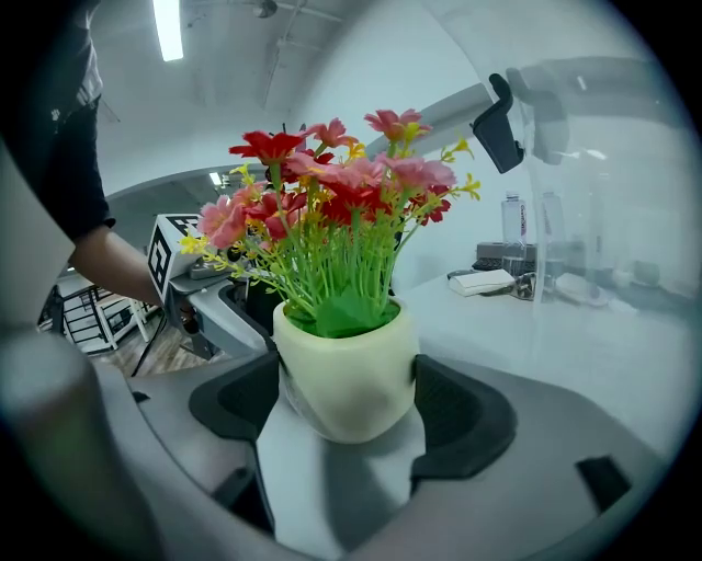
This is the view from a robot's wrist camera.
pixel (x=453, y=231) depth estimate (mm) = 771
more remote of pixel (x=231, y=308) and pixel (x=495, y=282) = pixel (x=495, y=282)
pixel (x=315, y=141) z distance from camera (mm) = 1483
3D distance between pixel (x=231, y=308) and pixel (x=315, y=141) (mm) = 2033
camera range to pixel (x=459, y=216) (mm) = 723
